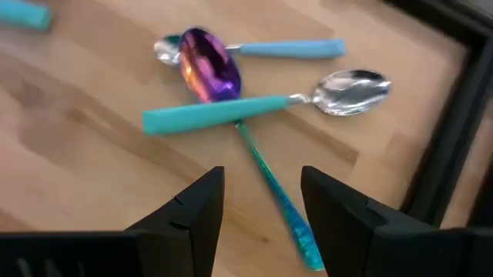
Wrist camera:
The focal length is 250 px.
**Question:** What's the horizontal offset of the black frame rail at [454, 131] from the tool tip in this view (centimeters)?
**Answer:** 16.0 right

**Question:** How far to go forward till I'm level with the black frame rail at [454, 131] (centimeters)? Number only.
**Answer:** 9.5

